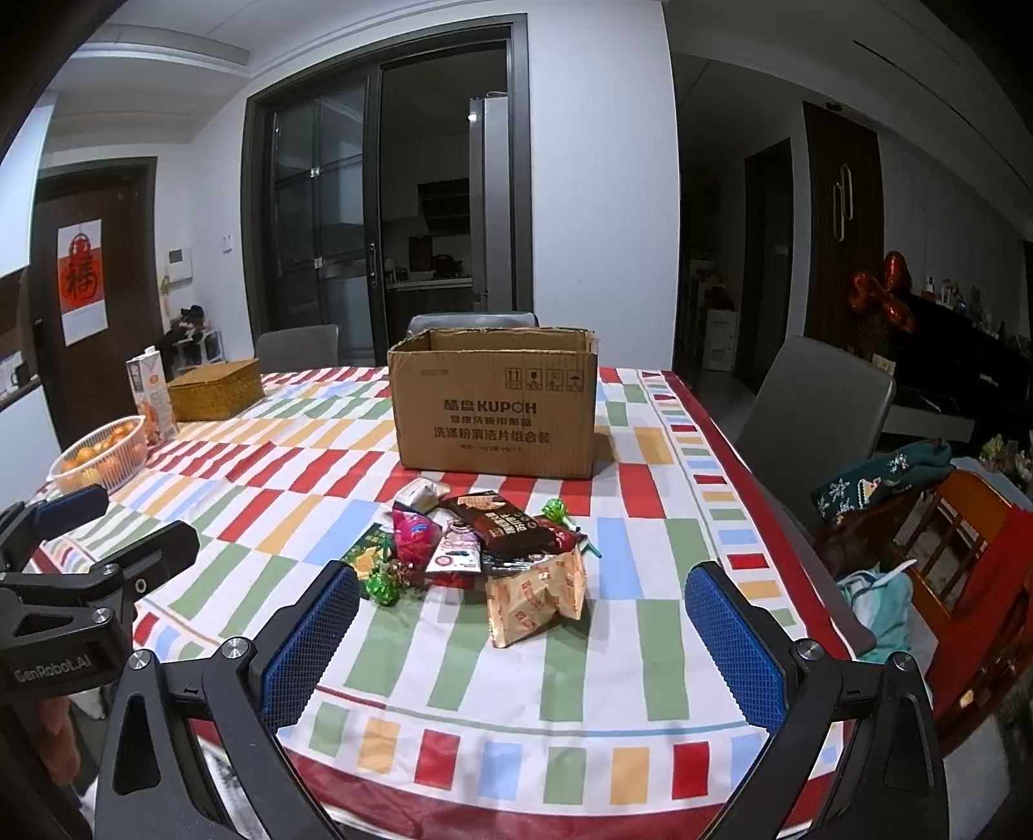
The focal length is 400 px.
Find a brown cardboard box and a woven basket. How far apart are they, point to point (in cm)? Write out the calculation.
Brown cardboard box: at (482, 400), depth ≈ 43.4 cm
Woven basket: at (210, 392), depth ≈ 66.5 cm
Difference across the image ≈ 63.8 cm
Depth difference = 66.5 − 43.4 = 23.1 cm
Straight-line distance = √(difference across the image² + depth difference²) = √(63.8² + 23.1²) = 67.9 cm
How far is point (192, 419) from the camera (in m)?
0.701
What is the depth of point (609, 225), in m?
1.395
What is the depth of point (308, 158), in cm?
145.8
